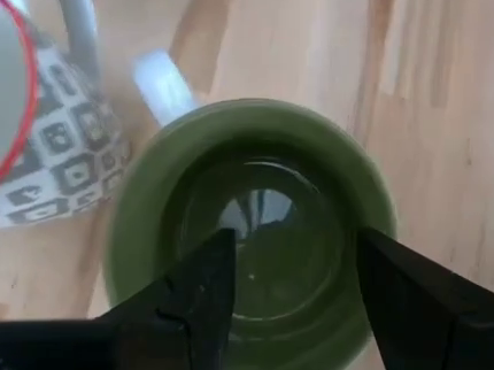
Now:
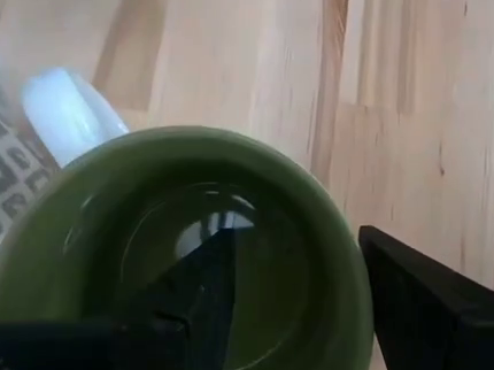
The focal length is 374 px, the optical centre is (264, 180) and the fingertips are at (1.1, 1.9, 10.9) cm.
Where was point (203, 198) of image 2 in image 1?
[253, 170]
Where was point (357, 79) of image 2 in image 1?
[396, 73]
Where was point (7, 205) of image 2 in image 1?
[105, 159]
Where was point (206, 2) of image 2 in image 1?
out of view
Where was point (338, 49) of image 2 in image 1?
[380, 45]
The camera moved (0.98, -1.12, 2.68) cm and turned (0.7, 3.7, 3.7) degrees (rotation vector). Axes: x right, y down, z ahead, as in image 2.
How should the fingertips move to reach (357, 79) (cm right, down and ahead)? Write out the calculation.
In image 1: (396, 73)
Lens distortion: small
Without the rotation = (396, 73) rotated by (-0.7, -3.7, -3.7) degrees = (362, 73)
Parallax in y = 73 - 79 = -6 px, too small to triangulate
Depth by eye ≈ 19.2 cm
Right of the camera = (x - centre x) · depth / focal length = (357 - 264) · 19.2 / 374 = 4.8 cm
Down from the camera = (y - centre y) · depth / focal length = (79 - 180) · 19.2 / 374 = -5.2 cm
From the fingertips = (right, down, depth) - fingertips = (4.8, -5.2, 19.2) - (1.1, 1.9, 10.9) = (3.7, -7.1, 8.3) cm
Between the fingers? no
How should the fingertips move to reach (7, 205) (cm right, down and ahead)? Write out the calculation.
In image 1: (105, 159)
Lens distortion: small
Without the rotation = (105, 159) rotated by (-0.7, -3.7, -3.7) degrees = (75, 174)
Parallax in x = 75 - 7 = 68 px
Pixels from centre = 75 - 264 = -189 px
Depth = (focal length · move right - pixels from centre · move ahead) / parallax = (374 · 0.98 - (-189) · 2.68) / 68 = (366.52 - (-506.52)) / 68 = 873.04 / 68 = 12.8 cm
Right of the camera = (x - centre x) · depth / focal length = (7 - 264) · 12.8 / 374 = -8.8 cm
Down from the camera = (y - centre y) · depth / focal length = (205 - 180) · 12.8 / 374 = 0.9 cm
From the fingertips = (right, down, depth) - fingertips = (-8.8, 0.9, 12.8) - (1.1, 1.9, 10.9) = (-9.9, -1.0, 1.9) cm
Between the fingers? no
